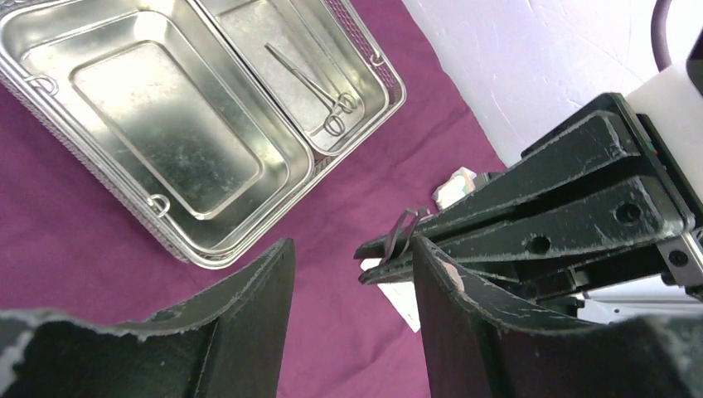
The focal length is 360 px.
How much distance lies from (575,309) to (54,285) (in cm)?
55.7

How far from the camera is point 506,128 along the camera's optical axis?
0.707 meters

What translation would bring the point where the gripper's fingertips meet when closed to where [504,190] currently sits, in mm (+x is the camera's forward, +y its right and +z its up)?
(8, 66, 23)

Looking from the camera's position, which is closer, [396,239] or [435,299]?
[435,299]

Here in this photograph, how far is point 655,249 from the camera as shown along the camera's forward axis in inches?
5.60

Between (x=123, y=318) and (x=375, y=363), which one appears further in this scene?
(x=375, y=363)

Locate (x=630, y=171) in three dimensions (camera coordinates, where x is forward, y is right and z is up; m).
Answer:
(0.135, 0.104, 0.011)

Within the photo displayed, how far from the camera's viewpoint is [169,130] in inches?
13.65

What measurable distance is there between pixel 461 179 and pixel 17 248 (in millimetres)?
548

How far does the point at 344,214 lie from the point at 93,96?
28.2cm

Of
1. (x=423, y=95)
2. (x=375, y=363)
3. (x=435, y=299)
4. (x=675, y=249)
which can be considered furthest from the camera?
(x=423, y=95)

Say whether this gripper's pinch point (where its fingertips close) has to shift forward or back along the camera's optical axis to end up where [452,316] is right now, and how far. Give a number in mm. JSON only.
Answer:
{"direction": "back", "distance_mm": 62}

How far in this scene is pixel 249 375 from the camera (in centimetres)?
8.5

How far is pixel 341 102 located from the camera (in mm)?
485

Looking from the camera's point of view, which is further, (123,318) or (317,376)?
(317,376)

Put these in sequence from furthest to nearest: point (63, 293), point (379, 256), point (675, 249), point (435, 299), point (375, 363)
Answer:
1. point (375, 363)
2. point (63, 293)
3. point (379, 256)
4. point (675, 249)
5. point (435, 299)

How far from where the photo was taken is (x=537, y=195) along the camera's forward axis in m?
0.150

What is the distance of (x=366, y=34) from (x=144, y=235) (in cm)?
34.6

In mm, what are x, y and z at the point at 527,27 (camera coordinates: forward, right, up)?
(586, 280, 284)

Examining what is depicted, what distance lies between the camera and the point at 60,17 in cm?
28.8

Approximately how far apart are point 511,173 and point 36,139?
35.7cm

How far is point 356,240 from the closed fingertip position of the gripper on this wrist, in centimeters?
31.1

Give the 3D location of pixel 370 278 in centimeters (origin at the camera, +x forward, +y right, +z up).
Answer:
(17.4, 0.6, -3.8)

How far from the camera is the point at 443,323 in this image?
9.6cm

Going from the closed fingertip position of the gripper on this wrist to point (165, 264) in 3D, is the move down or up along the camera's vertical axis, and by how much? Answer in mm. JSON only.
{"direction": "down", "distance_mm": 40}

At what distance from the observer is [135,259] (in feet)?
1.023

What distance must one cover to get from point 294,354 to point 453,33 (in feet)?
1.969
